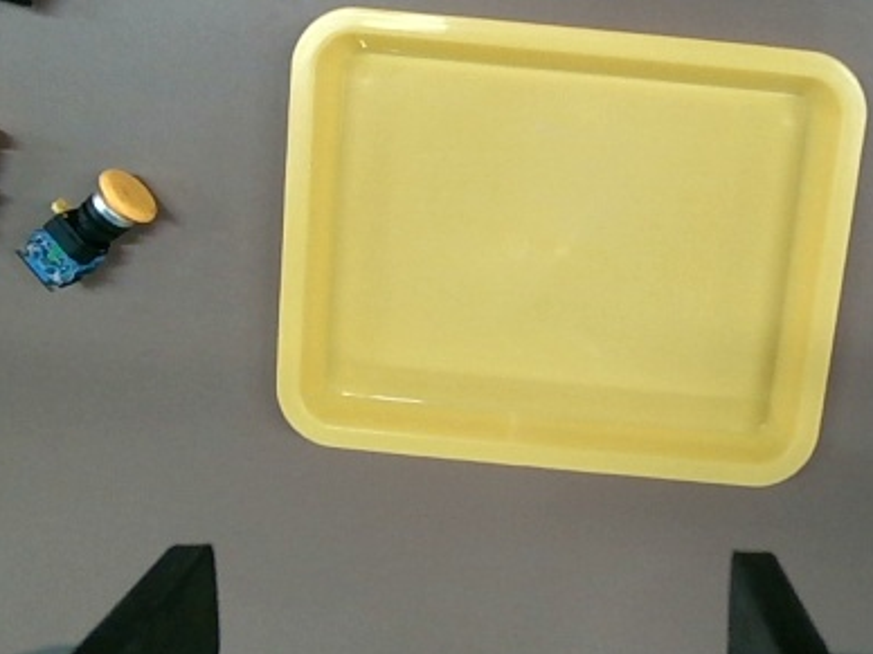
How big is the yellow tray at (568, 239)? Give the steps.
Actual size ≈ 33.1 cm
Edges: (286, 221), (840, 274)
Apparent size = √((840 − 286)² + (274 − 221)²) = 557 px
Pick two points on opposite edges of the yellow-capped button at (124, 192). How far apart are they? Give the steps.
Actual size ≈ 4.0 cm
Edges: (104, 172), (151, 220)
Apparent size = √((151 − 104)² + (220 − 172)²) = 67 px
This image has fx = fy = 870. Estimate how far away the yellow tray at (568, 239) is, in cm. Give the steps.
Distance = focal length × actual size / apparent size = 870 × 33.1 / 557 = 51.7 cm
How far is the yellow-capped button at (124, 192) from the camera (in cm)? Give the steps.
Distance = focal length × actual size / apparent size = 870 × 4.0 / 67 = 51.9 cm
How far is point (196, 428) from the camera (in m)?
0.569
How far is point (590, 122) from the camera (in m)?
0.532
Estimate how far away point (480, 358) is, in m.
0.557
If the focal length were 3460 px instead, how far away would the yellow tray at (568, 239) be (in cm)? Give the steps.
Distance = focal length × actual size / apparent size = 3460 × 33.1 / 557 = 205.6 cm
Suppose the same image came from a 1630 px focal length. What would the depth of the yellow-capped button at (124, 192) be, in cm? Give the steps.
Distance = focal length × actual size / apparent size = 1630 × 4.0 / 67 = 97.3 cm
